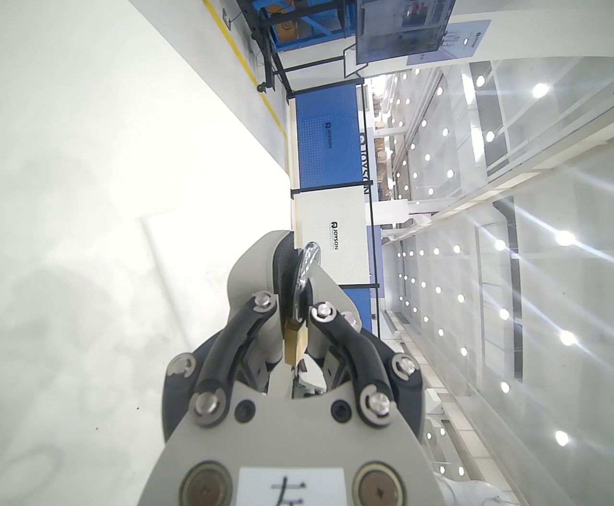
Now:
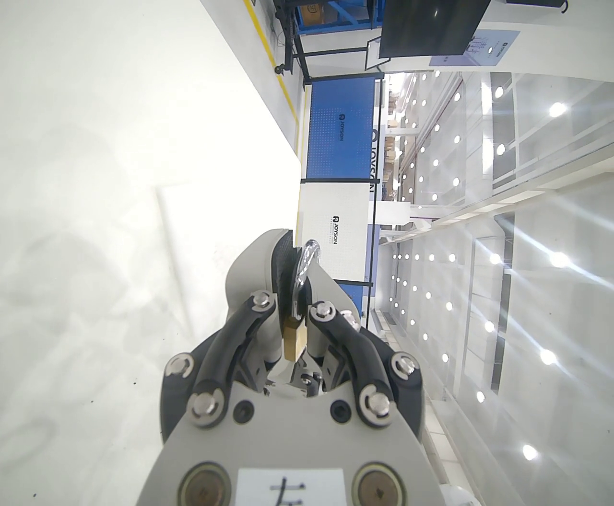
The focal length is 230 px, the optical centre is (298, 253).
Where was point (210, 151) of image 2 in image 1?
[192, 176]
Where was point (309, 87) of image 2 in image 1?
[292, 101]
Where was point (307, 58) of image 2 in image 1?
[287, 73]
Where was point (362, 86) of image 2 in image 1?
[344, 92]
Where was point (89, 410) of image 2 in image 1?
[94, 438]
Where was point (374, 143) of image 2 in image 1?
[363, 146]
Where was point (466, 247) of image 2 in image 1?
[470, 237]
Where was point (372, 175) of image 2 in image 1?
[365, 177]
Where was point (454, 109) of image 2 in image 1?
[439, 103]
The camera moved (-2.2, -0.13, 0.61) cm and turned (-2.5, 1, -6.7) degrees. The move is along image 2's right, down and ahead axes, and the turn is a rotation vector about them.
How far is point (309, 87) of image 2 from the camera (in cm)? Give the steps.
Match in image 1: (292, 101)
Lens distortion: small
Without the rotation = (292, 101) rotated by (2.5, -1, 6.7) degrees = (307, 86)
Parallax in x = 307 − 309 = -2 px, too small to triangulate
Depth ≈ 327.9 cm
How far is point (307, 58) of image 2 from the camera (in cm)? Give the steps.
Match in image 1: (287, 73)
Lens distortion: too large to triangulate
Depth ≈ 287.6 cm
